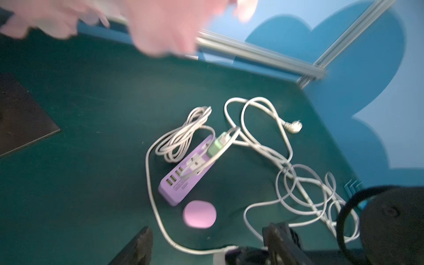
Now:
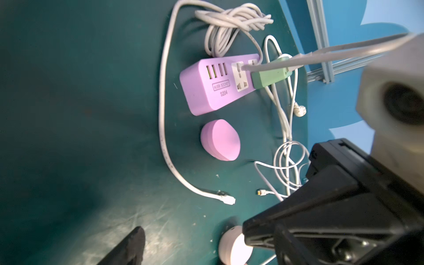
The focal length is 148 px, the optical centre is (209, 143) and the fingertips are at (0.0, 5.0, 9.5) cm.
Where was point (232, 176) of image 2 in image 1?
[225, 231]
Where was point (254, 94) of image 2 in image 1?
[232, 150]
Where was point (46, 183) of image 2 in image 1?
out of view
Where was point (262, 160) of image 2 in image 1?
[260, 198]
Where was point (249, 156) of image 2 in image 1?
[241, 205]
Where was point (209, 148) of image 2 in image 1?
[189, 225]
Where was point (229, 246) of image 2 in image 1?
out of view
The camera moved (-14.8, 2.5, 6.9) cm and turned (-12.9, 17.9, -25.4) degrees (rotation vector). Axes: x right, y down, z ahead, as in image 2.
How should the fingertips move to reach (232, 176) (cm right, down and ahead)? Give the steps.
In image 1: (225, 231)
Lens distortion: small
Corrected for the turn = (225, 231) rotated by (12.9, -17.9, 25.4) degrees = (150, 183)
Parallax in x = 150 - 232 = -82 px
Pixels from centre = 150 - 209 = -59 px
Depth = (focal length * move right - pixels from centre * move ahead) / parallax = (148 * (-14.8) - (-59) * 6.9) / (-82) = (-2190.4 - (-407.1)) / (-82) = -1783.3 / (-82) = 21.7 cm
Right of the camera: about 3.4 cm
Down from the camera: about 4.4 cm
From the fingertips = (right, down, depth) - fingertips = (3.4, 4.4, 21.7) - (0.0, 5.0, 9.5) = (3.4, -0.6, 12.2) cm
If I closed now, would that point be between the fingertips? no
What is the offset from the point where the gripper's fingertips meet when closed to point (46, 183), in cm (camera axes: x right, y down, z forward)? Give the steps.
In image 1: out of view, so can't triangulate
Depth: about 8.8 cm
Right of the camera: about -9.6 cm
Down from the camera: about 2.2 cm
From the fingertips = (right, down, depth) - fingertips = (-9.6, 2.2, 8.8) - (0.0, 5.0, 9.5) = (-9.6, -2.8, -0.7) cm
If I closed now, would that point be between the fingertips? no
